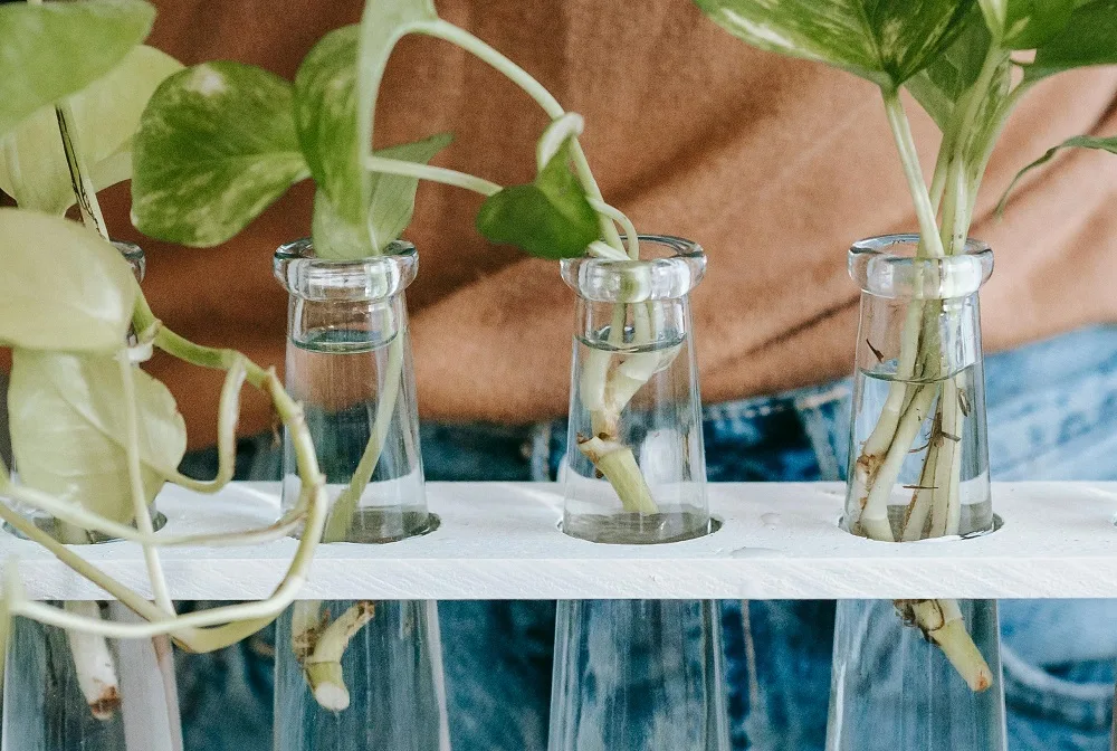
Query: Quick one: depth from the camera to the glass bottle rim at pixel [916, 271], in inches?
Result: 16.0
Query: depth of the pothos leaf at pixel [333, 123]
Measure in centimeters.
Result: 33.8
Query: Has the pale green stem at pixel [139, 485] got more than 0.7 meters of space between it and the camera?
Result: no
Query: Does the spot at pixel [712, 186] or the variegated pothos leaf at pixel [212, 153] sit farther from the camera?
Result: spot at pixel [712, 186]
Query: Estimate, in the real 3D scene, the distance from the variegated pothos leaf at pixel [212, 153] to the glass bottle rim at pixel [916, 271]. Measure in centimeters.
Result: 16.3
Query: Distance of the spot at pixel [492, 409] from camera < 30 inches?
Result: yes
